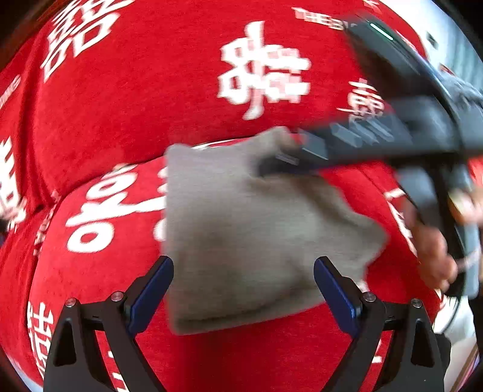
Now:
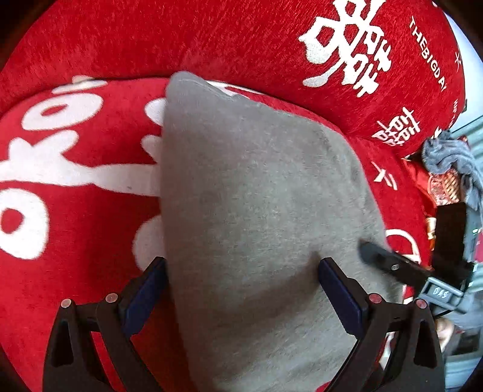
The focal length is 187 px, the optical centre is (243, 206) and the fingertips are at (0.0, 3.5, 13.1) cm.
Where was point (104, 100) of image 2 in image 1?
[137, 174]
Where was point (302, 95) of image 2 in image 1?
[254, 126]
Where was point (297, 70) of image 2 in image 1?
[236, 114]
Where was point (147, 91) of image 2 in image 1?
[160, 163]
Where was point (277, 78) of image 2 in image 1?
[229, 125]
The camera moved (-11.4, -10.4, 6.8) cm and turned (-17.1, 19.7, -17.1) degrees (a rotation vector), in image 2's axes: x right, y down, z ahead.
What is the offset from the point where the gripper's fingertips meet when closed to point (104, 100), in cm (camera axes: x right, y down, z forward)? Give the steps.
Same point in image 1: (137, 174)
Lens distortion: too large to triangulate
Depth ≈ 13.7 cm
Right of the camera ≈ -15.2 cm
Down from the camera ≈ -11.6 cm
Offset = (right, down, depth) - fingertips = (-15.2, -11.6, 13.7) - (0.0, 3.5, 13.1) = (-15.2, -15.1, 0.6) cm
Between the fingers? no
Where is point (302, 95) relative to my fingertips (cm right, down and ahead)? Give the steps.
Same point in image 1: (254, 126)
Lens distortion: too large to triangulate
Depth ≈ 23.3 cm
Right of the camera ≈ 8.9 cm
Down from the camera ≈ -16.6 cm
Offset = (right, down, depth) - fingertips = (8.9, -16.6, 23.3) - (0.0, 3.5, 13.1) = (8.9, -20.1, 10.2) cm
Between the fingers? no
